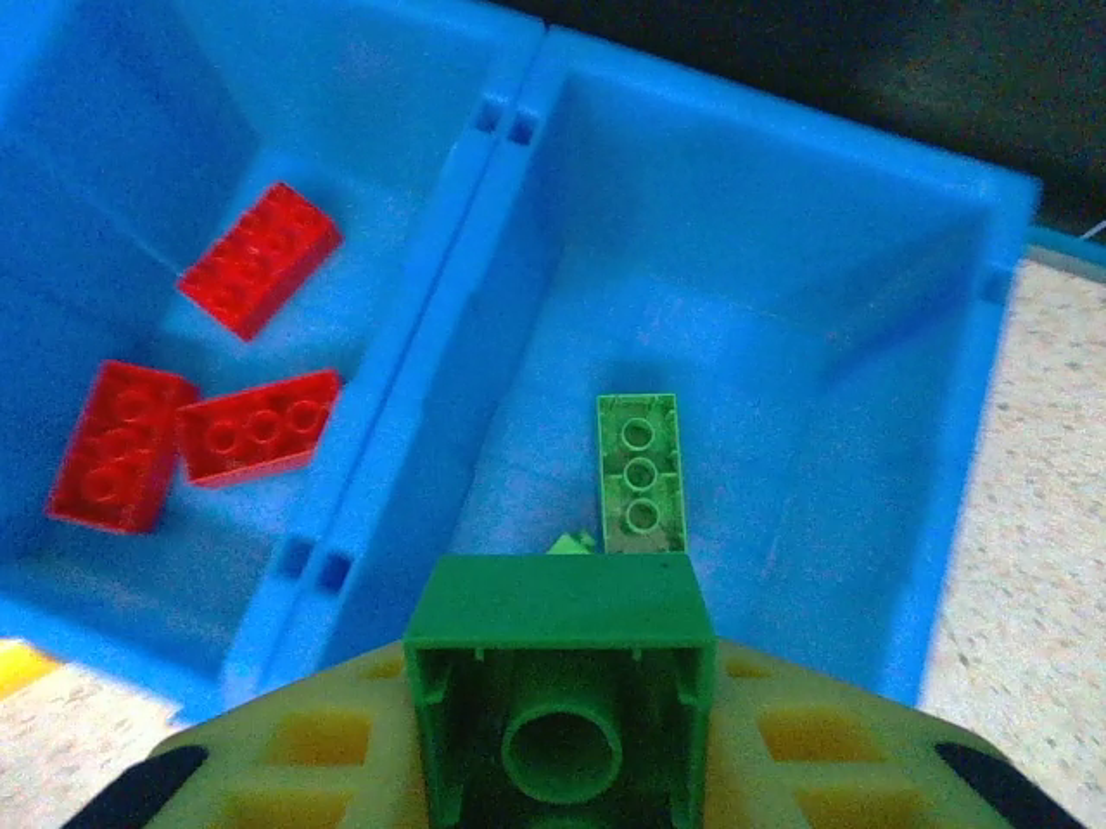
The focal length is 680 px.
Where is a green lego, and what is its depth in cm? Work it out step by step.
Position in the image: (562, 669)
Endpoints: (412, 691), (711, 691)
Size in the image = 711 - 412 = 299 px
Physical size ~ 3.1 cm
Distance from the camera = focal length * physical size / size in the image = 680 * 3.1 / 299 = 7.1 cm
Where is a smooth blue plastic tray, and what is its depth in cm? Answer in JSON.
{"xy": [151, 116], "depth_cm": 25.1}
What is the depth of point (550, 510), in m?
0.281
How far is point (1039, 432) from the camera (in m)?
0.294
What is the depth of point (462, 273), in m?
0.189
